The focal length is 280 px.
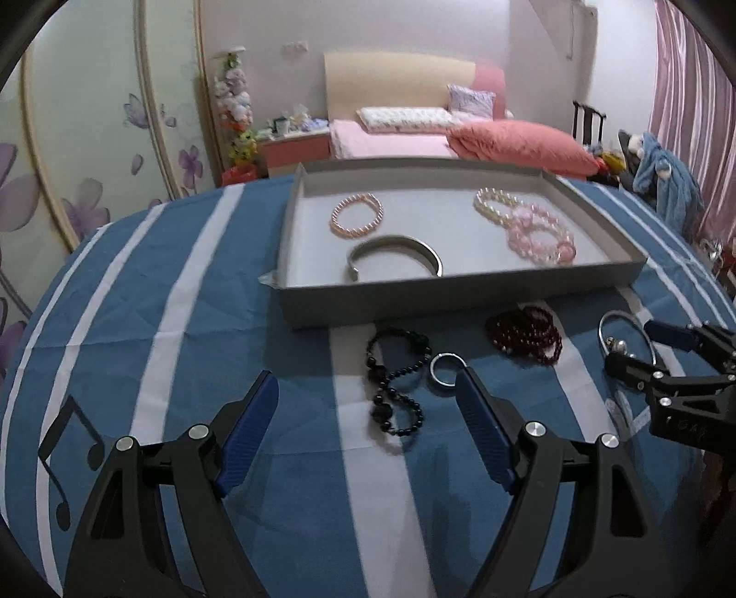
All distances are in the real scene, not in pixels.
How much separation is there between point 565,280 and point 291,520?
0.714 ft

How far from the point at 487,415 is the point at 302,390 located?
0.309 feet

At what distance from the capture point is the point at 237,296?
0.616 ft

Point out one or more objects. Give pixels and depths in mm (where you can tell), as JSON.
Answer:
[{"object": "silver cuff", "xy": [395, 255], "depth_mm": 213}, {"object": "grey tray", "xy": [460, 294], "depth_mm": 159}, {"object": "flowered wardrobe", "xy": [92, 115]}, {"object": "dark red bead bracelet", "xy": [525, 333]}, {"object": "black bead bracelet", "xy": [377, 374]}, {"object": "pink bed", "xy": [460, 134], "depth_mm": 1250}]

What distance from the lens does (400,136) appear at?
1.489m

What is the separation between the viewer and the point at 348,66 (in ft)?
4.928

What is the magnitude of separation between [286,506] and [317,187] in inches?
11.42

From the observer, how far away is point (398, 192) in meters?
0.295

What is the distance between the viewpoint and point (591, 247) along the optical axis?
0.234m

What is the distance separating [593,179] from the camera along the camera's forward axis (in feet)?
5.365

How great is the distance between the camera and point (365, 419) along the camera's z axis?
0.129 metres

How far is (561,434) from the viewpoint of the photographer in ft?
0.373

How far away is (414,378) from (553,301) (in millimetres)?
127

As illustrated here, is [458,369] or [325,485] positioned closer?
[325,485]

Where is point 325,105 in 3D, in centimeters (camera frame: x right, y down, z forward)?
(-30.4, -142.5, 173.0)

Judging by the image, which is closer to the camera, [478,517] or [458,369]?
[478,517]

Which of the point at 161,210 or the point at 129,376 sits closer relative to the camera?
the point at 129,376

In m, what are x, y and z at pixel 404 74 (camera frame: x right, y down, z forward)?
(0.273, -1.635, 1.585)
